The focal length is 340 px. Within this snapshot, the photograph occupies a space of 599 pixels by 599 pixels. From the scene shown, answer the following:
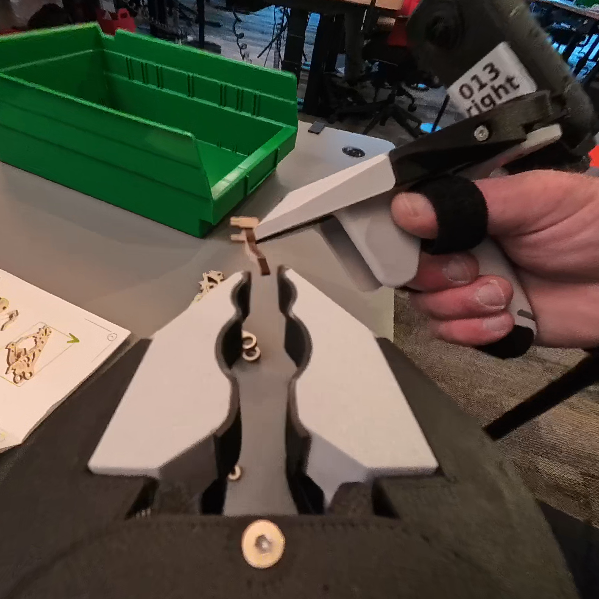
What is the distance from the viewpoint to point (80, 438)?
0.063 m

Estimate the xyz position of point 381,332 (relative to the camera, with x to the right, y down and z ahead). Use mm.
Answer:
(64, 28, 285)

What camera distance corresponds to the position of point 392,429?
0.072m

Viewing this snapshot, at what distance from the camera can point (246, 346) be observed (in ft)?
0.772

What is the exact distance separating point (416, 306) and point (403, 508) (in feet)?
0.526

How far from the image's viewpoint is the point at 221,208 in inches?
11.83

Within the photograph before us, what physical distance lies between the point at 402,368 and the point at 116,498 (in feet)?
0.221

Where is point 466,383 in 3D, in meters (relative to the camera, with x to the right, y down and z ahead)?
(0.520, 0.268, 1.141)

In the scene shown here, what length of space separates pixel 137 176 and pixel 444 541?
32.6cm

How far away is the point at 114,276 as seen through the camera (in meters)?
0.271

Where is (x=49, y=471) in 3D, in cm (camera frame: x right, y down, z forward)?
(-4.6, 3.1, 5.7)

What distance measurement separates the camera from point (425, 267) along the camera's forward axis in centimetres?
18.2

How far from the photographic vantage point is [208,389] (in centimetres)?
7.7

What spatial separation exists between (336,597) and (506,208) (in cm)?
15.7

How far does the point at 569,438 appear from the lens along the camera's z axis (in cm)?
107.3

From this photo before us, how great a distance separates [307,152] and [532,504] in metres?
0.504

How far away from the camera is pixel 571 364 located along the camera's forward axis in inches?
50.70
